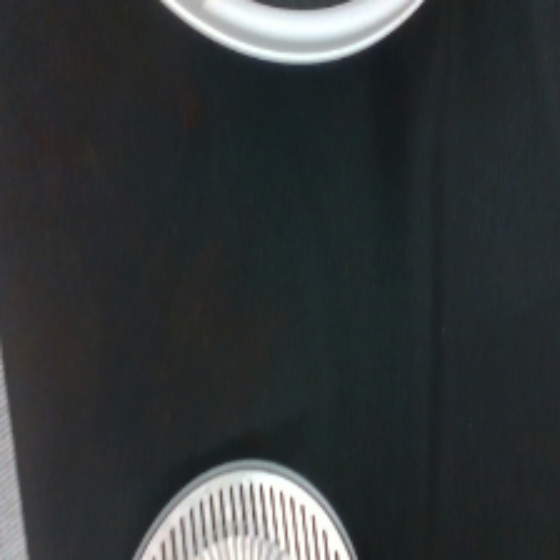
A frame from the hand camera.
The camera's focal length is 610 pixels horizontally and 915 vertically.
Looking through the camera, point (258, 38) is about 383 millimetres away.
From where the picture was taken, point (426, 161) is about 418 millimetres away.
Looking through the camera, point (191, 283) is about 378 millimetres away.
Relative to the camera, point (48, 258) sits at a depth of 361 millimetres.
